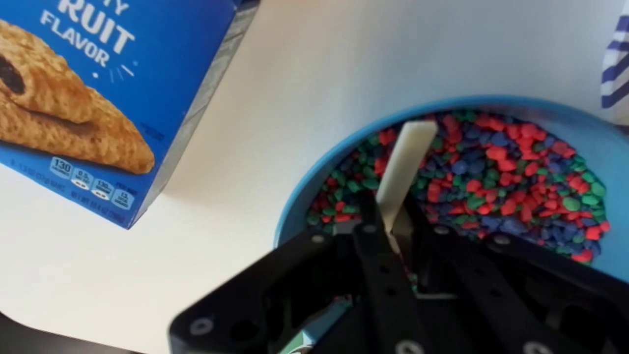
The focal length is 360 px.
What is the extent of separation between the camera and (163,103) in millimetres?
168

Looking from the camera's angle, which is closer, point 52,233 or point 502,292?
point 502,292

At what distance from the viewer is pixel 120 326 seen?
1.054 feet

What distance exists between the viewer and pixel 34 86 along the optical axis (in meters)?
0.168

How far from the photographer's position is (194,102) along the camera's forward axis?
0.172 m

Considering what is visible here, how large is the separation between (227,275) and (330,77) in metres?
0.171

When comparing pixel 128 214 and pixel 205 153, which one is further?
pixel 205 153

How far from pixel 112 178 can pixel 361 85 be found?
0.464 feet

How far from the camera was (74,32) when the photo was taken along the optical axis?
0.505 feet

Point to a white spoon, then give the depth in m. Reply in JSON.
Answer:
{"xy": [406, 164], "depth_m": 0.137}

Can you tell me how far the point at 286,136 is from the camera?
0.706 feet

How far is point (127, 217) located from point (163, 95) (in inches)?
3.15

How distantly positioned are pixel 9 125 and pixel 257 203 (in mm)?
135

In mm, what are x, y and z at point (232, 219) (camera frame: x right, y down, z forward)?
(-59, 28, 250)

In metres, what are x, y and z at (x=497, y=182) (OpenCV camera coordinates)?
(0.093, 0.002, 0.186)

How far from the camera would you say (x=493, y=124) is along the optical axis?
16.8cm

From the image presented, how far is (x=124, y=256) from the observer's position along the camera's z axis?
0.278m

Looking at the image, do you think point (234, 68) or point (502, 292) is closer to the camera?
point (502, 292)
